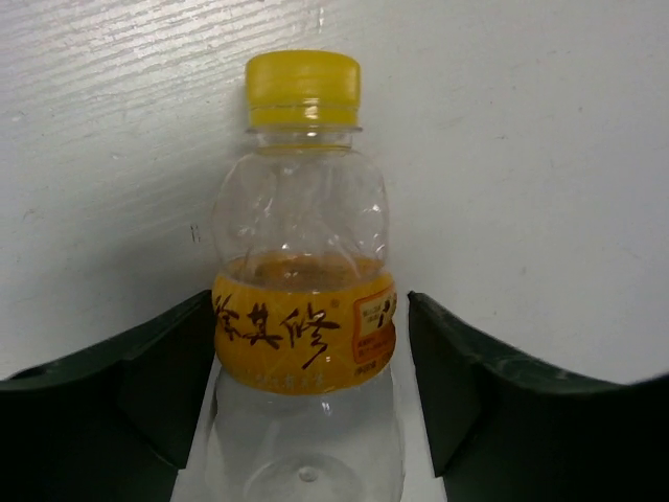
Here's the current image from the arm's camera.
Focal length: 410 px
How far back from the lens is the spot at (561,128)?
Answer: 16.9 centimeters
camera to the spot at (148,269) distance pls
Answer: 14.0 centimeters
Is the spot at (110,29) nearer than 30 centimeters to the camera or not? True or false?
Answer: true
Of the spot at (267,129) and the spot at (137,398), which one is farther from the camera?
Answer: the spot at (267,129)
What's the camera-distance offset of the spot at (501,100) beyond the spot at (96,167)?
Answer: 3.1 centimeters
